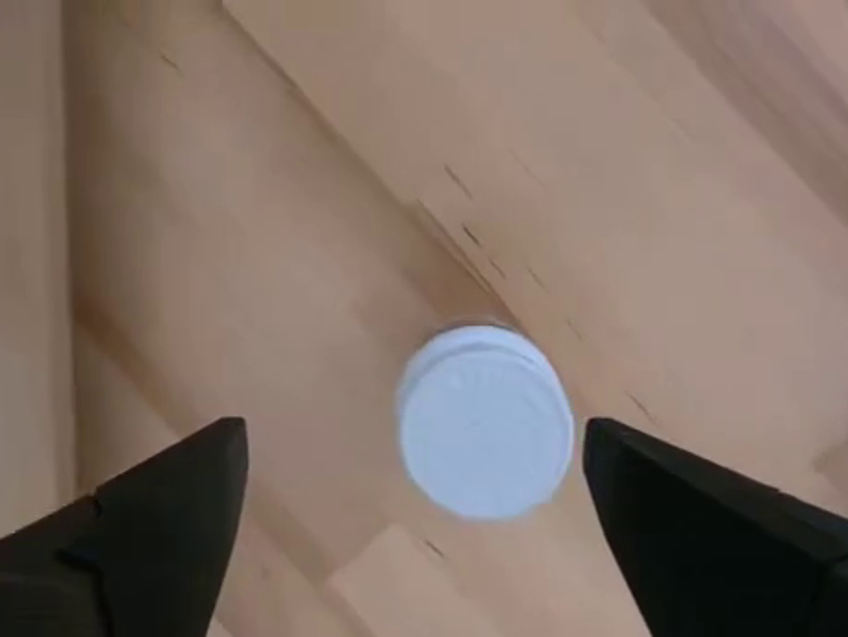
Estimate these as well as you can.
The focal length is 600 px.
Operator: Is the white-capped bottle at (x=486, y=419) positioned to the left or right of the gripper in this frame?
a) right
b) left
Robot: a) right
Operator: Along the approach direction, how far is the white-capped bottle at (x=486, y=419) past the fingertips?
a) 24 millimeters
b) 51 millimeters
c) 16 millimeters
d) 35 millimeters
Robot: d) 35 millimeters
